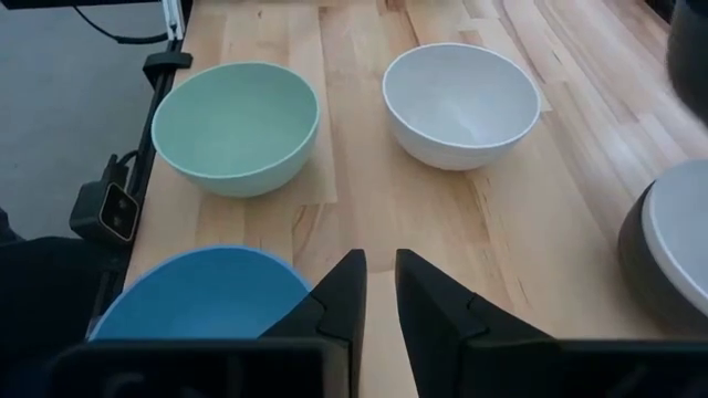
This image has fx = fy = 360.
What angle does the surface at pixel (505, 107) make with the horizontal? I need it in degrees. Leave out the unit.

55

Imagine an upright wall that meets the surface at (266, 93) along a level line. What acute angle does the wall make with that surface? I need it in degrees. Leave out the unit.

30

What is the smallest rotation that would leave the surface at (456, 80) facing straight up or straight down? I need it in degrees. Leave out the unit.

54

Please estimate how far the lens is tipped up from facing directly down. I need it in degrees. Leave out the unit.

34

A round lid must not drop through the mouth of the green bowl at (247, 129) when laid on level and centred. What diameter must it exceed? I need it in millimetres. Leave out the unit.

140

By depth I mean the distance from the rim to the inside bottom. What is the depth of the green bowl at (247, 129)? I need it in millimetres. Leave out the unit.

63

